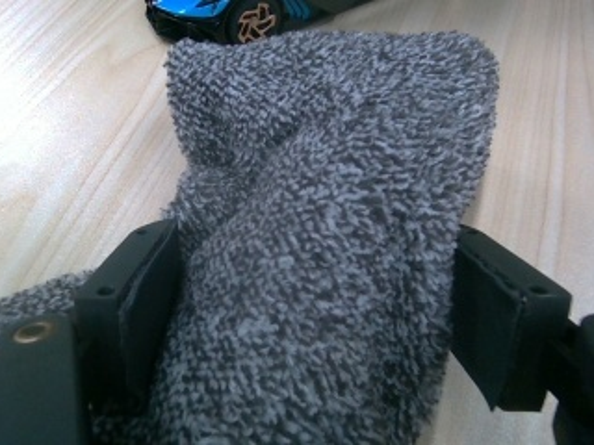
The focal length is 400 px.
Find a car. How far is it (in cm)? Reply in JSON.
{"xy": [218, 21], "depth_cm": 14.6}
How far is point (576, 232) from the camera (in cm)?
12.3
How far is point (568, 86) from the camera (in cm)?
15.0
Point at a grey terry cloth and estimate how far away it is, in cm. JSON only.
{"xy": [333, 121], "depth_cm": 8.4}
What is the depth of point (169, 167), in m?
0.14
